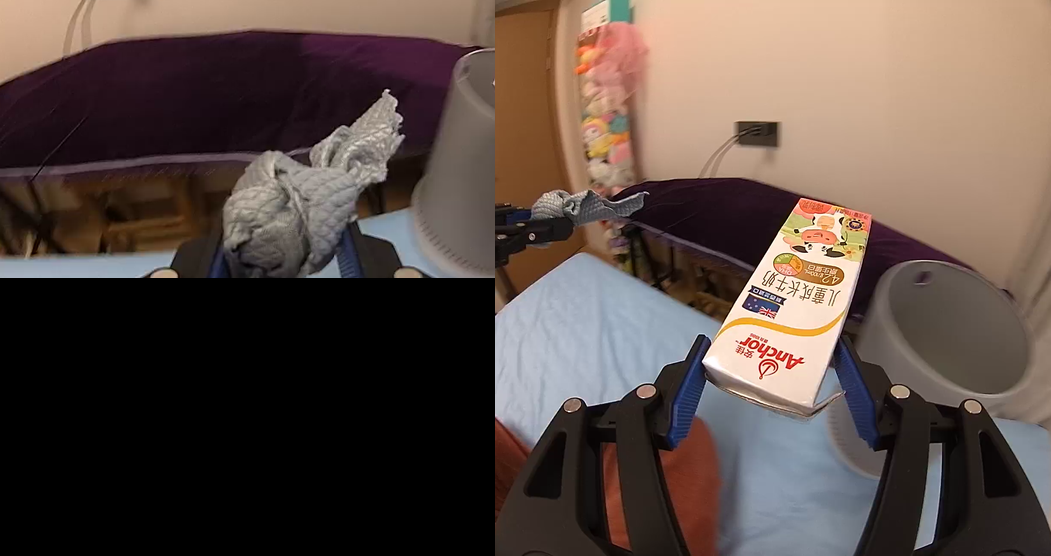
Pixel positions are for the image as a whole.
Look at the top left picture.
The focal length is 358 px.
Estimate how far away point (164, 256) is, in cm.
53.1
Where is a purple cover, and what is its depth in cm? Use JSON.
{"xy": [192, 89], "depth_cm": 64.3}
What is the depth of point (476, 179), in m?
0.378
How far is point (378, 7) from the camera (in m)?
0.873
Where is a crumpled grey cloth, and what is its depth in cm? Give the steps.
Pixel: (308, 193)
Endpoints: (236, 182), (339, 244)
Apparent span = sqrt((339 - 236)**2 + (244 - 182)**2) = 120 px
Real span ~ 3.6 cm
Distance from the camera = focal length * real span / apparent span = 358 * 3.6 / 120 = 10.7 cm
